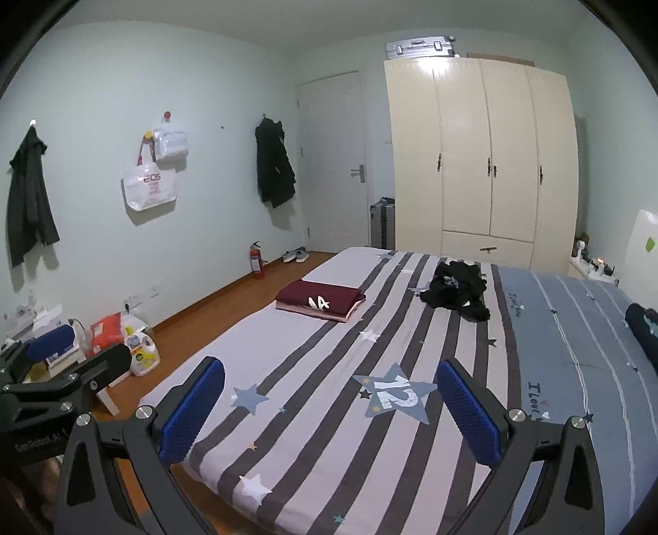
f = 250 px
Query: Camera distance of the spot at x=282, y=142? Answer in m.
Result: Roughly 2.211 metres from the viewpoint.
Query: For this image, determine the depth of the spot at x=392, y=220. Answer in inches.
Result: Around 81.7 inches.
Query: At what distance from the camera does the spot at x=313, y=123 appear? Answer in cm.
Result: The spot at x=313, y=123 sits about 239.2 centimetres away.
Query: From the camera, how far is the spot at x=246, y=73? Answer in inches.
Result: 67.4 inches from the camera.
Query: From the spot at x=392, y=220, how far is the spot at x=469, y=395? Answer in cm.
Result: They're about 213.4 centimetres apart.
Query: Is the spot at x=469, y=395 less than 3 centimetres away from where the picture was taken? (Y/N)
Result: N
